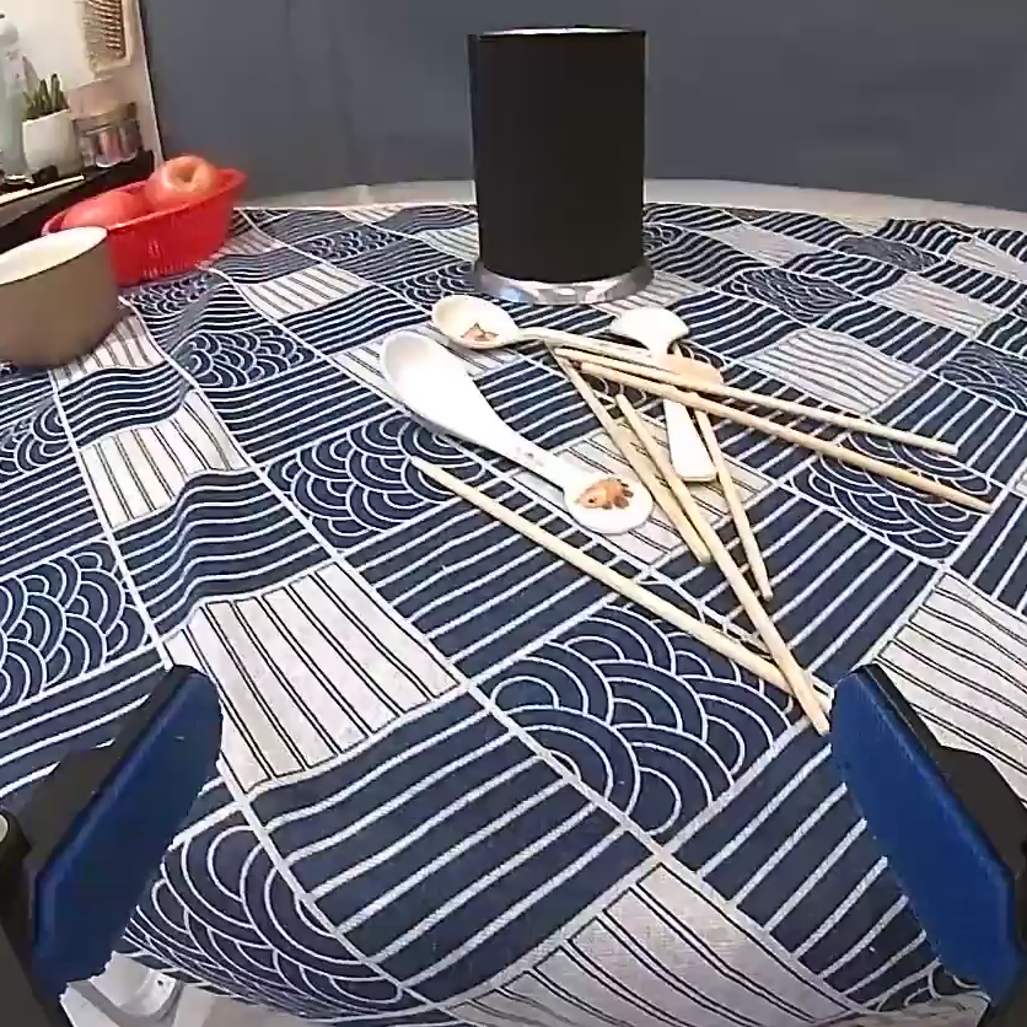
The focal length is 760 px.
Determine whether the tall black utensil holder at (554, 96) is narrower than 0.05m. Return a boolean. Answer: False
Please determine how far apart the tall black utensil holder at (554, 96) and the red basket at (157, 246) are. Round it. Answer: 0.33m
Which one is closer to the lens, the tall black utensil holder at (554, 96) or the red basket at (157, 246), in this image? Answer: The tall black utensil holder
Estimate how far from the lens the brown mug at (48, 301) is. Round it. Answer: 0.38m
